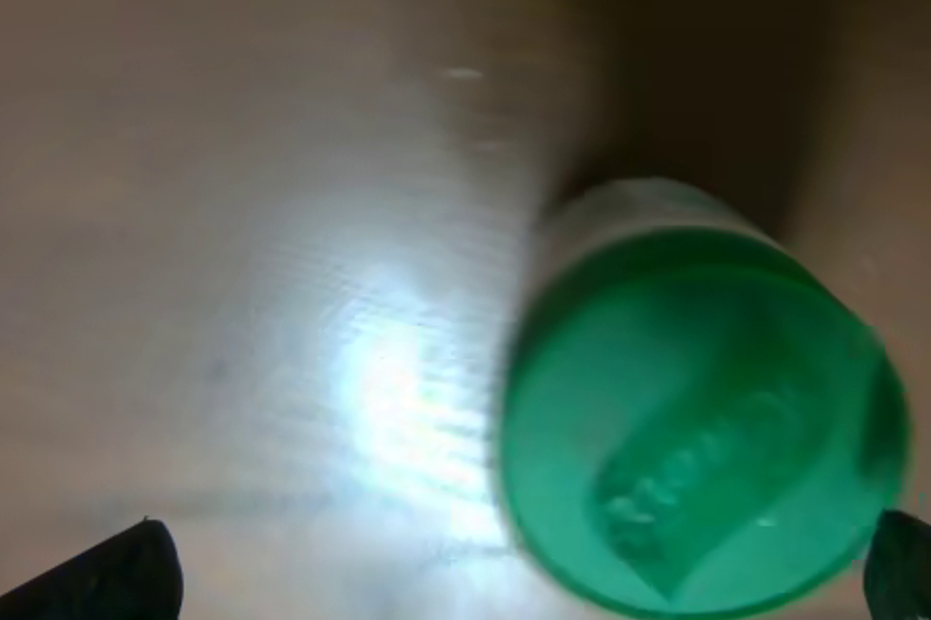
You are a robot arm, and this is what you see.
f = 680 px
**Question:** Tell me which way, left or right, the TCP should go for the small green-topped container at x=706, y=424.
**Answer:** right

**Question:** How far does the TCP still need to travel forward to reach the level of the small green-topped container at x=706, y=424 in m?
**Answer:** 0.013

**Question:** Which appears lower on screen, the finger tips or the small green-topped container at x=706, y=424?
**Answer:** the finger tips

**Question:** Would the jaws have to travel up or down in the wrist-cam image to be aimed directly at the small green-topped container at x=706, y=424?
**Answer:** up

